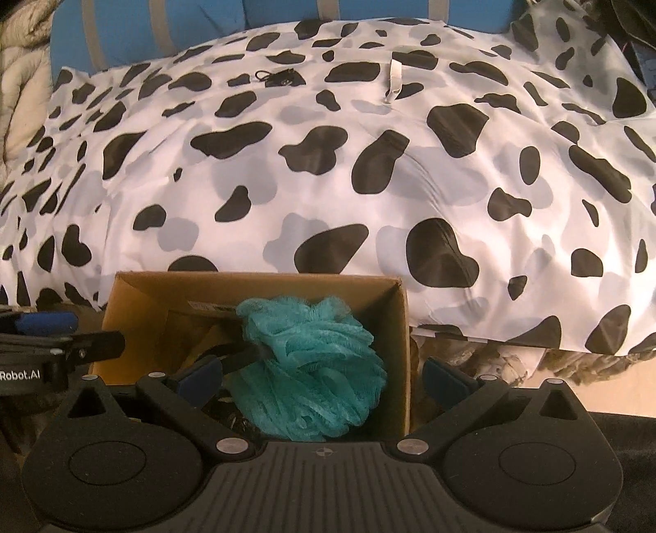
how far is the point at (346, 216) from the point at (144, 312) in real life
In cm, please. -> 22.3 centimeters
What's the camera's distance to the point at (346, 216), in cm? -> 25.9 centimeters
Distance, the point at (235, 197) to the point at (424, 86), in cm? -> 26.5 centimeters
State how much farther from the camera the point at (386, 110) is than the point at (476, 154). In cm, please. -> 5.2 centimeters
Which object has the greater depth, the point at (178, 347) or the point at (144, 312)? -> the point at (178, 347)
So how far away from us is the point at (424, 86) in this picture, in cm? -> 30.8 centimeters
